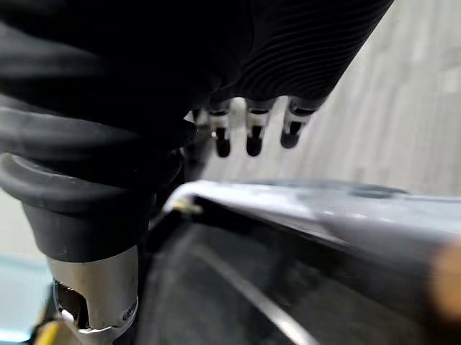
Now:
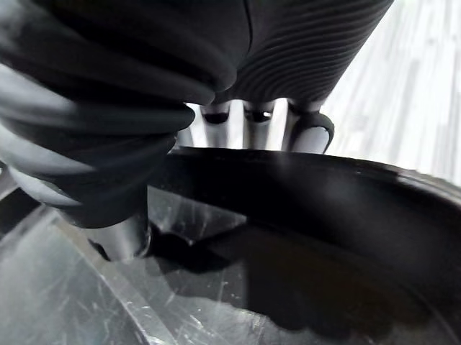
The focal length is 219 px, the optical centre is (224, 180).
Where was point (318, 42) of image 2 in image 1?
on the gripper
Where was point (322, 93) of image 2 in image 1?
on the gripper
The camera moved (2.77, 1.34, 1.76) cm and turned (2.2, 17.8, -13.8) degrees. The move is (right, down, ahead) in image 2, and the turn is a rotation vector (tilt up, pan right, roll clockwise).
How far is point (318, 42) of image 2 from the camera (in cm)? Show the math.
Match in image 1: it moves with the camera, so can't triangulate
Depth by eye ~ 5.3 cm
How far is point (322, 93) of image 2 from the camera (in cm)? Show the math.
Match in image 1: it moves with the camera, so can't triangulate
Depth by eye ~ 8.1 cm
